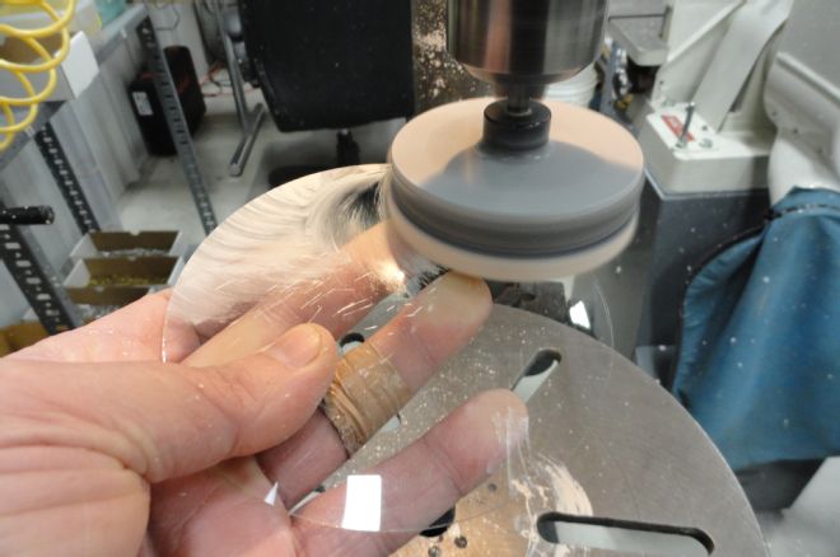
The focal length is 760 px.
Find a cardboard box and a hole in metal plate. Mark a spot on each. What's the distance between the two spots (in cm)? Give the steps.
Cardboard box: pixel (125, 272), depth ≈ 87.4 cm
Hole in metal plate: pixel (536, 373), depth ≈ 48.1 cm
Difference in the image plane ≈ 41.9 cm
Depth difference = 87.4 − 48.1 = 39.3 cm
Straight-line distance = √(difference in the image plane² + depth difference²) = √(41.9² + 39.3²) = 57.4 cm
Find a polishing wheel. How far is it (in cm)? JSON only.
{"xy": [514, 193], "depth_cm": 30.3}
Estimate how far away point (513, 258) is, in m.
0.310
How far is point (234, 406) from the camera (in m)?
0.343
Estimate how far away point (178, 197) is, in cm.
117.2
